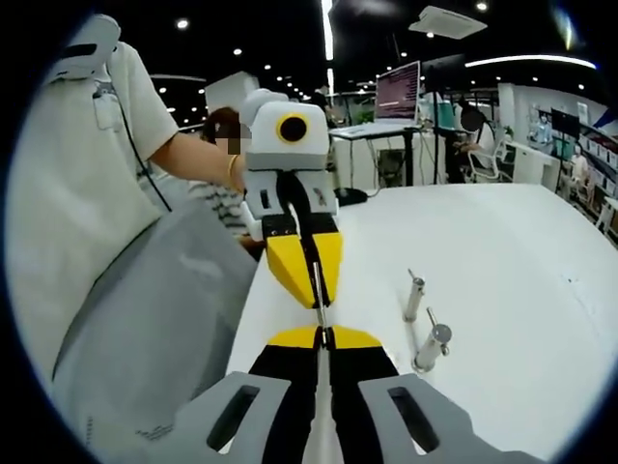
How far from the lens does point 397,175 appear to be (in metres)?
2.191

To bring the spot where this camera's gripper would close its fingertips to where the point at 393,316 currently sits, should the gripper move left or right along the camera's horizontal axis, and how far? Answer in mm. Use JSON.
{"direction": "right", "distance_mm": 87}

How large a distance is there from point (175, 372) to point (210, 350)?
7.2cm

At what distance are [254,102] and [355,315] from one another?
0.259 metres

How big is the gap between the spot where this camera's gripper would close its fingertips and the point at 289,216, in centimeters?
8.3

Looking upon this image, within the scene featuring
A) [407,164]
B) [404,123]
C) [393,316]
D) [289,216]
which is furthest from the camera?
[407,164]

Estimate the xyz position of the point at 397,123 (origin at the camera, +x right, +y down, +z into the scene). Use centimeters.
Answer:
(29.0, -41.7, 63.2)

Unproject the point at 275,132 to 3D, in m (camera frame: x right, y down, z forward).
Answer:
(-0.035, -0.086, 0.151)

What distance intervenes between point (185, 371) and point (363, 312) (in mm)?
246

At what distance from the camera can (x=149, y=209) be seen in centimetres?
21.9

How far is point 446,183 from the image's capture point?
6.267ft

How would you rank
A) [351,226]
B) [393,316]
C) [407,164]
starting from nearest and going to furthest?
[393,316]
[351,226]
[407,164]

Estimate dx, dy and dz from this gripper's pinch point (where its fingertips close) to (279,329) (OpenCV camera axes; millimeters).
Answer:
(-52, 53, 107)

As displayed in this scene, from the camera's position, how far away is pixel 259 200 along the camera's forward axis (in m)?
0.151

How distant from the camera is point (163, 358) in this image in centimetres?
15.9

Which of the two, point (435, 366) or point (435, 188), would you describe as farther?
point (435, 188)

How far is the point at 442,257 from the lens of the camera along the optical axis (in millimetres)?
294

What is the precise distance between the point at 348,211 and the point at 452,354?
379 millimetres

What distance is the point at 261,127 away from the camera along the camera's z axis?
147 millimetres

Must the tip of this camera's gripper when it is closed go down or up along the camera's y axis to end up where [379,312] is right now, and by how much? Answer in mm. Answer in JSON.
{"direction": "down", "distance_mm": 33}

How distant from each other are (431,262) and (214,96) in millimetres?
4903

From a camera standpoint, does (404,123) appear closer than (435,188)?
No

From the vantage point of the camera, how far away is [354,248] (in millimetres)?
352

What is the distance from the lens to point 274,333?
0.227 metres

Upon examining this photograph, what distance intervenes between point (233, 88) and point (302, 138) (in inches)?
179.62

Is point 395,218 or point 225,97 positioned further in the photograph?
point 225,97

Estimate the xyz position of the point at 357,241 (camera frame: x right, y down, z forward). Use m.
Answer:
(0.072, 0.009, 0.371)
